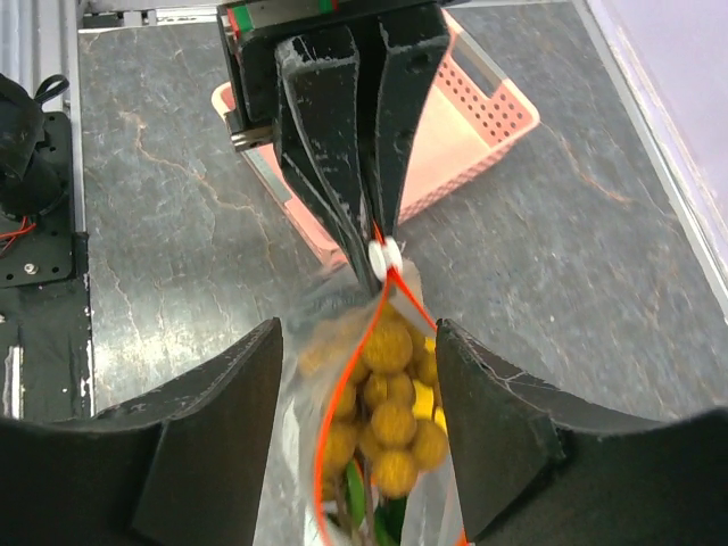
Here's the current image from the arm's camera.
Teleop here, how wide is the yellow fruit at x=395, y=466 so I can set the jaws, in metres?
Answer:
0.020 m
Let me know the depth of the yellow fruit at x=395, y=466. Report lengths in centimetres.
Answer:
19.3 cm
